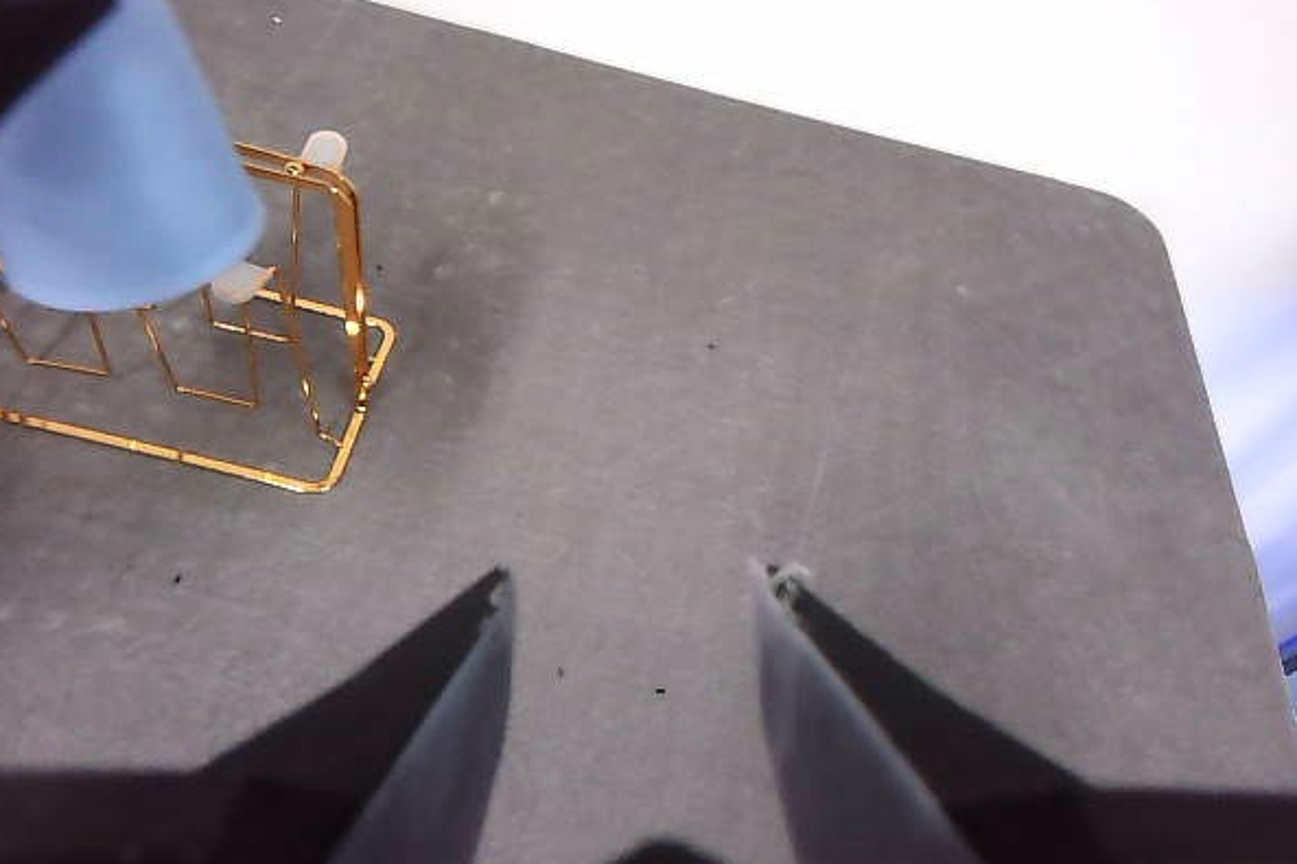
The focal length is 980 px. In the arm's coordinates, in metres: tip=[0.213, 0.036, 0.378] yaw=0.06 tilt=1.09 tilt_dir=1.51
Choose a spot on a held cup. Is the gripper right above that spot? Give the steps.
Held cup: at (97, 143)
Going straight down, the gripper lands: below the picture
Gap right in the picture ≈ -0.116 m
Gap up in the picture ≈ 0.116 m
Picture right, in the arm's axes = (cos(yaw), sin(yaw)) = (cos(0.06), sin(0.06)) = (0.998, 0.060)
Picture up, in the arm's axes = (-sin(yaw), cos(yaw)) = (-0.060, 0.998)
Move = gap right × picture right + gap up × picture up = -0.116 × (0.998, 0.060) + 0.116 × (-0.060, 0.998) = (-0.123, 0.109) m
Target = tip + move = (0.213, 0.036) + (-0.123, 0.109) = (0.090, 0.145) m
Length of the move = √((-0.123)² + 0.109²) = 0.164 m
Lined up (within 0.02 m)? 0.164 ≥ 0.02, so no
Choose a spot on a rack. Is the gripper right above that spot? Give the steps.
Rack: at (331, 475)
Going straight down, the gripper lands: below the picture
Gap right in the picture ≈ -0.097 m
Gap up in the picture ≈ 0.248 m
Picture right, in the arm's axes = (cos(yaw), sin(yaw)) = (cos(0.06), sin(0.06)) = (0.998, 0.060)
Picture up, in the arm's axes = (-sin(yaw), cos(yaw)) = (-0.060, 0.998)
Move = gap right × picture right + gap up × picture up = -0.097 × (0.998, 0.060) + 0.248 × (-0.060, 0.998) = (-0.112, 0.242) m
Target = tip + move = (0.213, 0.036) + (-0.112, 0.242) = (0.101, 0.278) m
Length of the move = √((-0.112)² + 0.242²) = 0.267 m
Lined up (within 0.02 m)? 0.267 ≥ 0.02, so no
